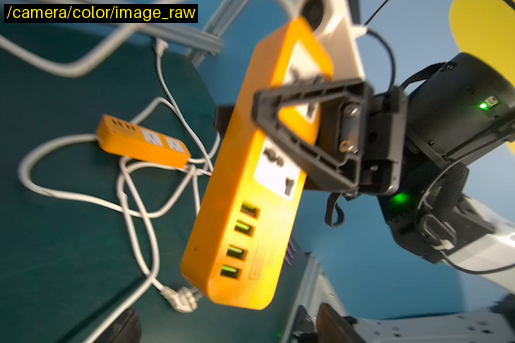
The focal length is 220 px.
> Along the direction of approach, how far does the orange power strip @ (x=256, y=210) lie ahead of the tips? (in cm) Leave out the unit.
3.9
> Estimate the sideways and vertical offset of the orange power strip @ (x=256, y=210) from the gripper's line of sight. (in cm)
right 1.6 and up 2.1
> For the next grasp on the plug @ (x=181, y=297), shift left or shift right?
left
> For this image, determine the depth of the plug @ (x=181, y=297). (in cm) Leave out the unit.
32.7
